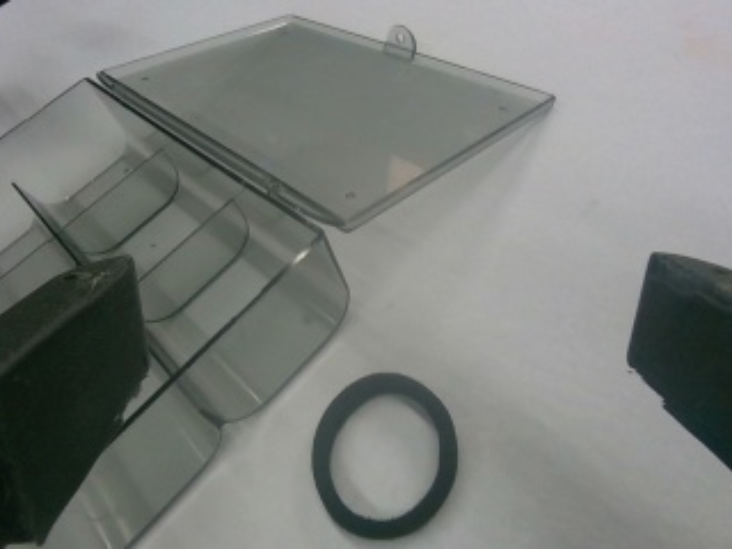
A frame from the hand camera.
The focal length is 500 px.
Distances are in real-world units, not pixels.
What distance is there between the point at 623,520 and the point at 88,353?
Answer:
Somewhere around 0.131 meters.
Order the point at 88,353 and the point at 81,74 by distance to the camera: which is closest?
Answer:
The point at 88,353.
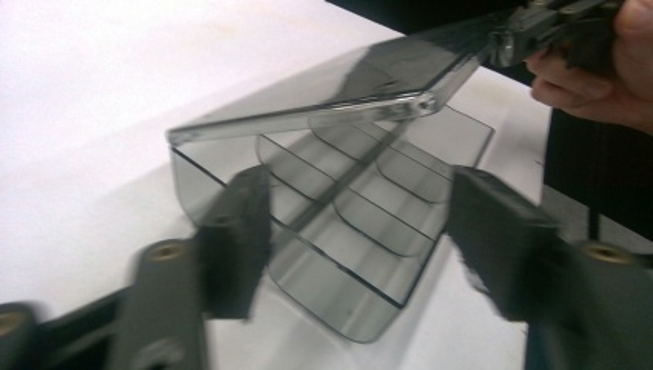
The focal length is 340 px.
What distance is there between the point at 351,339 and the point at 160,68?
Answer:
Somewhere around 0.266 meters.
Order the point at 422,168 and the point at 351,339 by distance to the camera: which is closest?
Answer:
The point at 351,339.
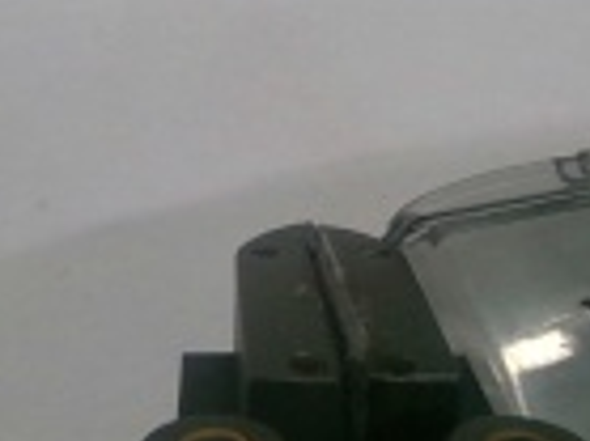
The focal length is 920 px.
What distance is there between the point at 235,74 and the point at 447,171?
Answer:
Somewhere around 0.043 meters.
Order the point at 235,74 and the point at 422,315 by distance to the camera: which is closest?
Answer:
The point at 422,315.
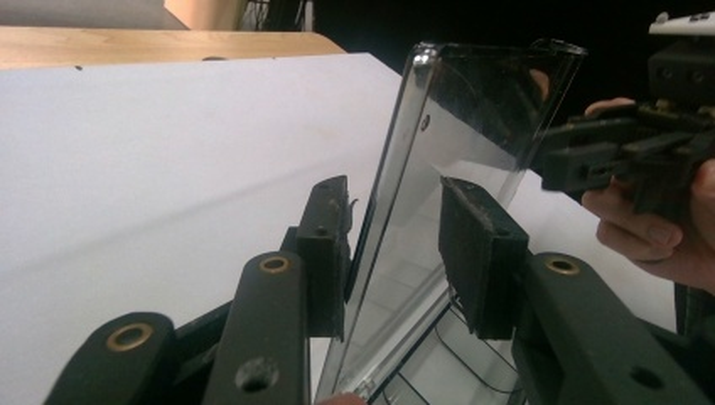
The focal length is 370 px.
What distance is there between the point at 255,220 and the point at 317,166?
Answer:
Somewhere around 0.090 meters.
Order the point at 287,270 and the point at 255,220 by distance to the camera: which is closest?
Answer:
The point at 287,270.
